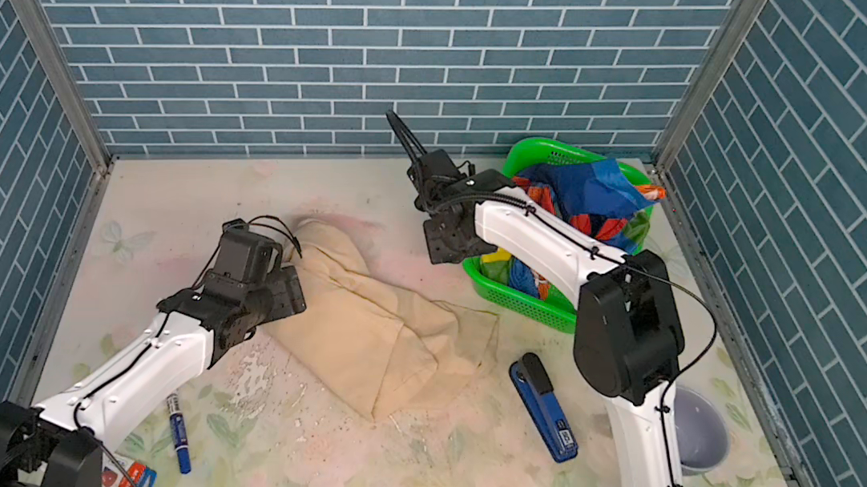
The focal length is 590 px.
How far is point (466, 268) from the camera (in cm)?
95.6
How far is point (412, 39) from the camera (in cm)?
105.7
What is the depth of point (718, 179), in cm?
110.4
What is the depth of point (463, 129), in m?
1.237
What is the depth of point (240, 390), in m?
0.918
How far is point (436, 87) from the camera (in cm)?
114.1
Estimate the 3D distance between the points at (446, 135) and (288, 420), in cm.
65.9
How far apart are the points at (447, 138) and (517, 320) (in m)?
0.432
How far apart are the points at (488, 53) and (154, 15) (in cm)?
59.7
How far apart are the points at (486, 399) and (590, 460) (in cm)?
16.5
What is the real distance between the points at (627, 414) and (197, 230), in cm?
80.7
